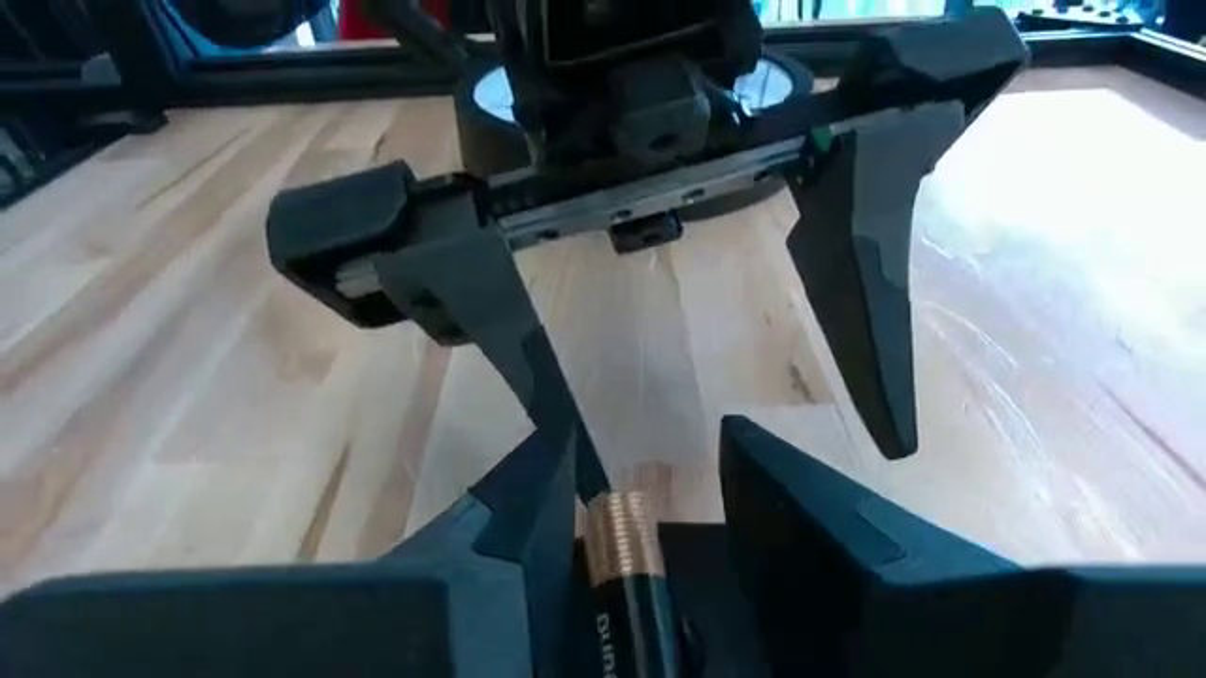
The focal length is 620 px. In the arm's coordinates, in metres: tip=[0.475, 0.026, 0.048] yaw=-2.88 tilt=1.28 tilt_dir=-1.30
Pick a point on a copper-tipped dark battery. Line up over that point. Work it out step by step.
Copper-tipped dark battery: at (634, 614)
Spot straight below the gripper: (661, 504)
Gap right in the picture ~ -0.005 m
Gap up in the picture ~ -0.020 m
Picture right, in the arm's axes = (cos(yaw), sin(yaw)) = (cos(-2.88), sin(-2.88)) = (-0.966, -0.259)
Picture up, in the arm's axes = (-sin(yaw), cos(yaw)) = (0.259, -0.966)
Move = gap right * picture right + gap up * picture up = -0.005 * (-0.966, -0.259) + (-0.020) * (0.259, -0.966) = (0.000, 0.021) m
New position = tip + move = (0.475, 0.026) + (0.000, 0.021) = (0.475, 0.047) m
Length of the move = sqrt(0.000**2 + 0.021**2) = 0.021 m
Already lined up (within 0.02 m)? 0.021 >= 0.02, so no
